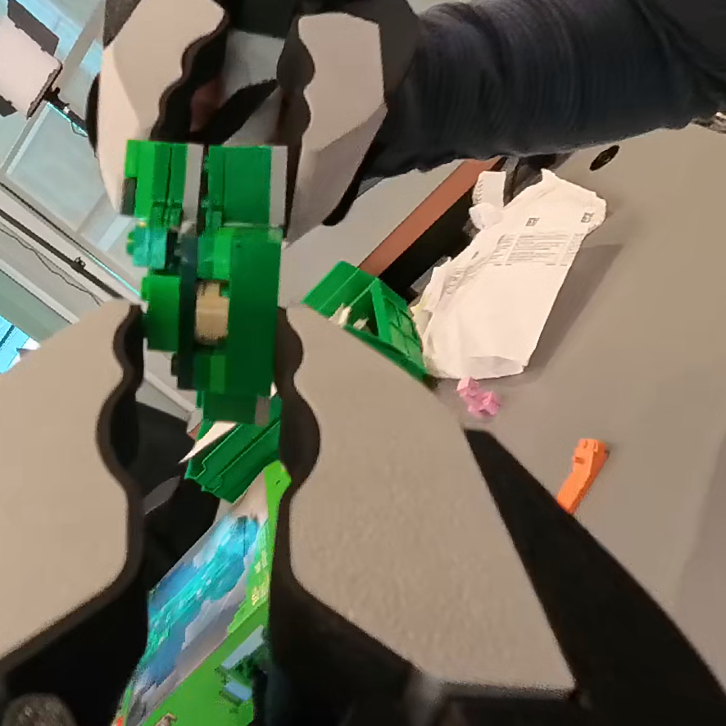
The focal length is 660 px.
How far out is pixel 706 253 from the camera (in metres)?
0.587

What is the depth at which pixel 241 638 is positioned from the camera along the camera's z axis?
559 millimetres

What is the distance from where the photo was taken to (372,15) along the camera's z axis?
0.217m

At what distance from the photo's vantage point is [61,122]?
395.7cm

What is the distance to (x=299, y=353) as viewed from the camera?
11.2 cm

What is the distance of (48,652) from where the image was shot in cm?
6.0

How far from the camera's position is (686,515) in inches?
17.35

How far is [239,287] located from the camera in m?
0.125

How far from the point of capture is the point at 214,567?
67.1cm
